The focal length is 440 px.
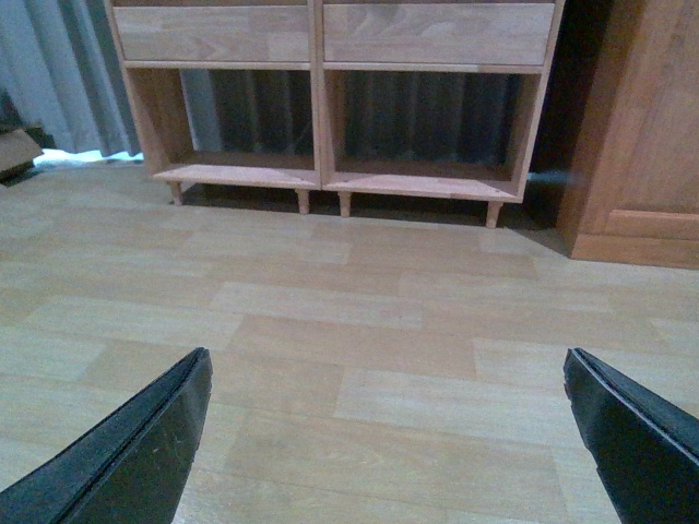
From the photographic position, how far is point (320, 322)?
0.94 m

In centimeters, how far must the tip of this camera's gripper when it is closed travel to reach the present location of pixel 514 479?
64.6

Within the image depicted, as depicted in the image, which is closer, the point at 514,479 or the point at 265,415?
the point at 514,479

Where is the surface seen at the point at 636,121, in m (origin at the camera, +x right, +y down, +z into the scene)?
(0.650, -0.329, 0.975)

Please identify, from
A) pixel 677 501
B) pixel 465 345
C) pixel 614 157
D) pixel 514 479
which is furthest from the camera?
pixel 614 157

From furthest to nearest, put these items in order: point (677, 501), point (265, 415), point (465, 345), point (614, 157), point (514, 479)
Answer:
point (614, 157)
point (465, 345)
point (265, 415)
point (514, 479)
point (677, 501)

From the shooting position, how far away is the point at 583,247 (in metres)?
1.16

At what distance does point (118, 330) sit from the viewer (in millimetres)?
908

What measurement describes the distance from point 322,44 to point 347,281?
605 millimetres

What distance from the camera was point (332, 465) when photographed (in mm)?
653

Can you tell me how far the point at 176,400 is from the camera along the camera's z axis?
0.08m

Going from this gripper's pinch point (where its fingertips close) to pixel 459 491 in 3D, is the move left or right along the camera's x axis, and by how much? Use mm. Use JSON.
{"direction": "right", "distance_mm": 150}

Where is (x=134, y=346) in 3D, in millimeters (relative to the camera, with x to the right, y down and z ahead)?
(-430, 160, 868)

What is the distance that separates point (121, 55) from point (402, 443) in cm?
125.8

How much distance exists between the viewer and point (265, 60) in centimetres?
115.1

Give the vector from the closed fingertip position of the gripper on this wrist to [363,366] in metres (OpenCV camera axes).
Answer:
(0.019, 0.168, 0.732)

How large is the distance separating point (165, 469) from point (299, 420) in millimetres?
682

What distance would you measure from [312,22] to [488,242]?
0.74 m

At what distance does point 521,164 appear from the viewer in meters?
1.23

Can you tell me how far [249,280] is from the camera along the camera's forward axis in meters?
1.07

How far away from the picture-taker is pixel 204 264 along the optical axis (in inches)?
44.56

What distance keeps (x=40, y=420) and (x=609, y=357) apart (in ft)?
3.41

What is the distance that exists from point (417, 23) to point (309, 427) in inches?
36.96

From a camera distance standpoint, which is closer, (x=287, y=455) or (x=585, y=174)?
(x=287, y=455)

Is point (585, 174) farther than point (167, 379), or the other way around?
point (585, 174)

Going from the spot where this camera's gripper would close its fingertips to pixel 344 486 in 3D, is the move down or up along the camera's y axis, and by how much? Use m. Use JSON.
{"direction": "down", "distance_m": 0.296}

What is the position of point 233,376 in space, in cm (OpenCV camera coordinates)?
(-21.6, 20.4, 80.9)
